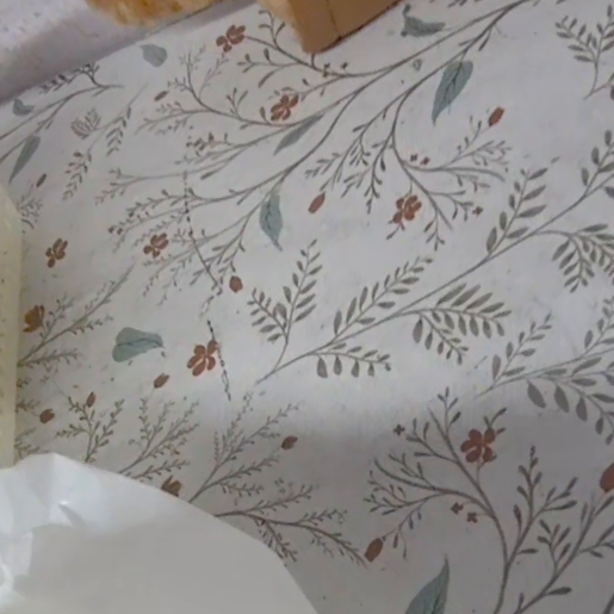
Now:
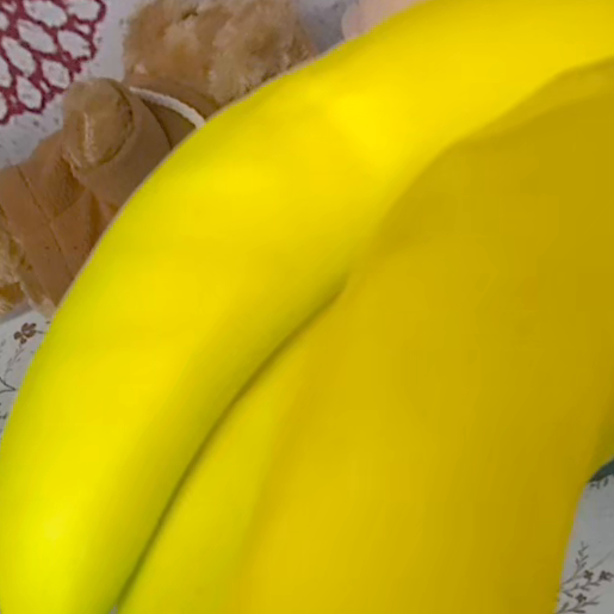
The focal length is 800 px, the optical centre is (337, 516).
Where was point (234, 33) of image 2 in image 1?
out of view
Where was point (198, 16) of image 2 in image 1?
out of view
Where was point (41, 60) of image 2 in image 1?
out of view
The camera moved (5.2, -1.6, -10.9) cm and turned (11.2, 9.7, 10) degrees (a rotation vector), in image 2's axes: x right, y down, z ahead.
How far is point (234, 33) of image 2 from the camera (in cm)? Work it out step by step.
Same point in image 1: out of view, so can't triangulate
Estimated depth ≈ 43.7 cm
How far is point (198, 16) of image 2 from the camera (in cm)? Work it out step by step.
Same point in image 1: out of view, so can't triangulate
Estimated depth ≈ 46.2 cm
